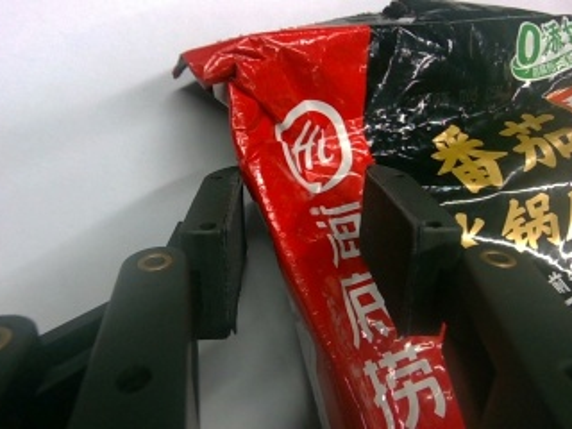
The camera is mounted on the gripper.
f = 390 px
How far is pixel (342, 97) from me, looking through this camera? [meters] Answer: About 0.10 meters.
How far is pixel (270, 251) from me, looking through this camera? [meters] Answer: About 0.12 meters.
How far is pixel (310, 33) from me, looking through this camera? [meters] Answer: About 0.09 meters.
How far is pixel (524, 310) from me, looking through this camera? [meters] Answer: About 0.06 meters.
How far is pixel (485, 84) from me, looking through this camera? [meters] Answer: About 0.12 meters.
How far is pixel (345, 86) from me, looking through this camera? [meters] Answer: About 0.10 meters.
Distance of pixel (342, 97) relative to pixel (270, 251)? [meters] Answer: The distance is about 0.05 meters.
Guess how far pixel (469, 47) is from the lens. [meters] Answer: Around 0.12 meters.
